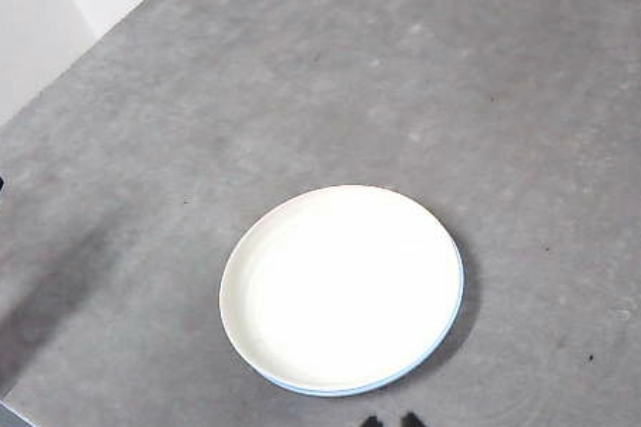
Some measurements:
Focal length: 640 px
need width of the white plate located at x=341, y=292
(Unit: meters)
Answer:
My estimate is 0.197 meters.
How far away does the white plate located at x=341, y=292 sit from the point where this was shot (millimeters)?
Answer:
The camera is 551 millimeters from the white plate located at x=341, y=292.
